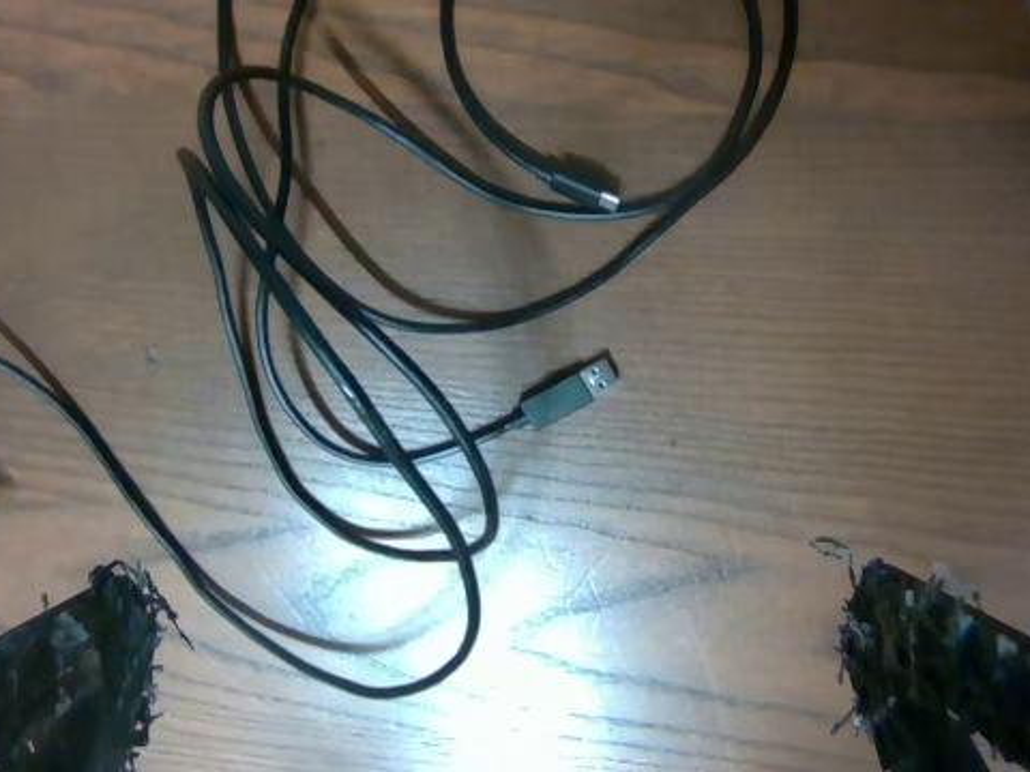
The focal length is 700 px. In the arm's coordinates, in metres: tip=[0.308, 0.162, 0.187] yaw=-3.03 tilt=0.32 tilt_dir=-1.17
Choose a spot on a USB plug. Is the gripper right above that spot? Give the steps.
USB plug: pixel (580, 387)
Going straight down, the gripper lands at: (530, 413)
Offset right in the picture ≈ 0.019 m
Offset up in the picture ≈ 0.012 m
Picture right, in the arm's axes = (cos(yaw), sin(yaw)) = (cos(-3.03), sin(-3.03)) = (-0.994, -0.111)
Picture up, in the arm's axes = (-sin(yaw), cos(yaw)) = (0.111, -0.994)
Move = offset right · picture right + offset up · picture up = 0.019 · (-0.994, -0.111) + 0.012 · (0.111, -0.994) = (-0.018, -0.014) m
New position = tip + move = (0.308, 0.162) + (-0.018, -0.014) = (0.290, 0.148) m
Distance to move = √((-0.018)² + (-0.014)²) = 0.023 m
Lined up (within 0.02 m)? 0.023 ≥ 0.02, so no
